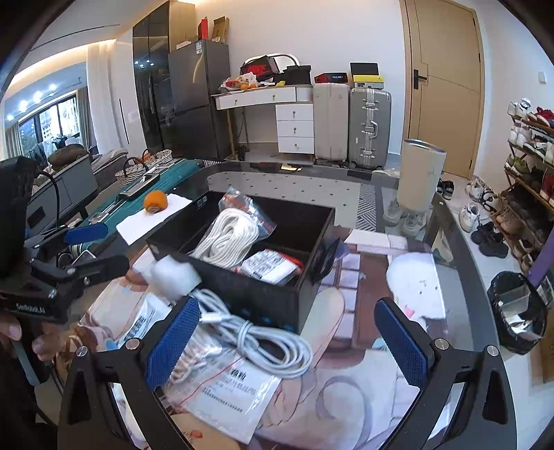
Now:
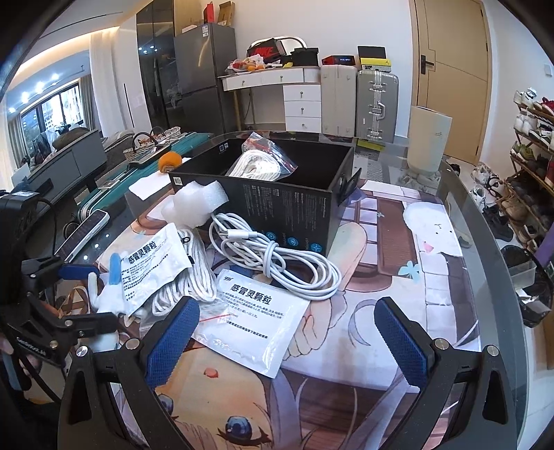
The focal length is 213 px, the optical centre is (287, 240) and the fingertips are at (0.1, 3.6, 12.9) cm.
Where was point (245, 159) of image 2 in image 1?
[222, 220]
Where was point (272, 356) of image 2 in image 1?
[246, 425]
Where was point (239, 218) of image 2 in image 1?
[214, 296]
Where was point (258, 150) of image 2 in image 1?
[235, 208]
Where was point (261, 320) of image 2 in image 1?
[236, 395]
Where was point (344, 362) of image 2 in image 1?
[311, 433]
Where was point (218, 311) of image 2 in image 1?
[199, 383]
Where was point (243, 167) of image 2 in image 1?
[221, 228]
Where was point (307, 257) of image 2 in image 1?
[279, 338]
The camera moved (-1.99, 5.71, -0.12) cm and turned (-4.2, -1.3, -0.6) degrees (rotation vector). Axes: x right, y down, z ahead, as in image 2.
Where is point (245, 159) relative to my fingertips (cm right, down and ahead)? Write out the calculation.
In image 1: (222, 220)
Lens distortion: too large to triangulate
Depth ≈ 24.5 cm
Right of the camera ≈ -5.1 cm
Down from the camera ≈ -9.9 cm
From the fingertips = (right, down, depth) - fingertips = (-5.1, -9.9, 24.5) - (0.1, 3.6, 12.9) = (-5.2, -13.5, 11.6) cm
Would the fingertips close on that exact spot? no
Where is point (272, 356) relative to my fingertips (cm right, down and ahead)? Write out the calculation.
In image 1: (246, 425)
Lens distortion: too large to triangulate
Depth ≈ 12.5 cm
Right of the camera ≈ -1.0 cm
Down from the camera ≈ 7.6 cm
From the fingertips = (right, down, depth) - fingertips = (-1.0, 7.6, 12.5) - (0.1, 3.6, 12.9) = (-1.1, 4.0, -0.4) cm
Would the fingertips close on that exact spot? no
